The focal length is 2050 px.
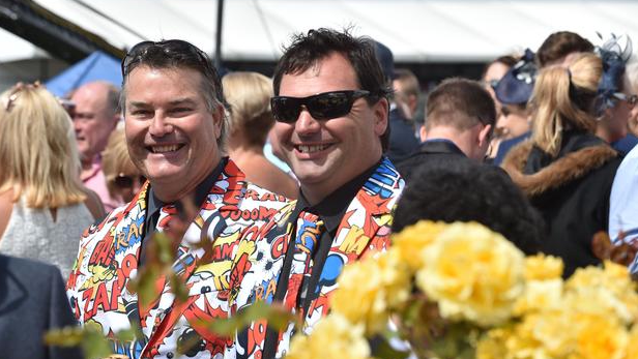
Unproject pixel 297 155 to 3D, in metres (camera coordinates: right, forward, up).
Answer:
(-0.06, 6.22, 0.07)

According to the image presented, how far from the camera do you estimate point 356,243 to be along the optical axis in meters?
5.63

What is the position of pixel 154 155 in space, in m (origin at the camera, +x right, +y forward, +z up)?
(-0.54, 6.79, 0.08)

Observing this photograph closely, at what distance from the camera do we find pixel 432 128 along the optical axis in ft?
30.6

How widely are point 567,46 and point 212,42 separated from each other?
1754 cm

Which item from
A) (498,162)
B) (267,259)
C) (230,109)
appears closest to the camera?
(267,259)

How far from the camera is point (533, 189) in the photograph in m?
8.48

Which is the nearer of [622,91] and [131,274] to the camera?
[131,274]

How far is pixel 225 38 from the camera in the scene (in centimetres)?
2950

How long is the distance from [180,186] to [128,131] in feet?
0.83

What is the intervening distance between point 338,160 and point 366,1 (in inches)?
1024

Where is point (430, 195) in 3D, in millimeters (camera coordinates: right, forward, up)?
(221, 4074, -31)

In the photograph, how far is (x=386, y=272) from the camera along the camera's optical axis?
3.00m

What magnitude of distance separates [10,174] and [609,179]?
257cm

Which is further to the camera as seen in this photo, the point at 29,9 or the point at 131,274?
the point at 29,9

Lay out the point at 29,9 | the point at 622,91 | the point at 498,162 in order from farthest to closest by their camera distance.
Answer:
the point at 29,9, the point at 498,162, the point at 622,91

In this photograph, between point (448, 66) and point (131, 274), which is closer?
point (131, 274)

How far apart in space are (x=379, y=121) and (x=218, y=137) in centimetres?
85

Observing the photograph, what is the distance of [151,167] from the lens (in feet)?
22.3

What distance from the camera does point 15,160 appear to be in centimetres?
886

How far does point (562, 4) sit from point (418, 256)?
28701 millimetres

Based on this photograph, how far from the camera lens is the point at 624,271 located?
3.27m

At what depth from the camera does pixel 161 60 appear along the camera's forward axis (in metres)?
6.75
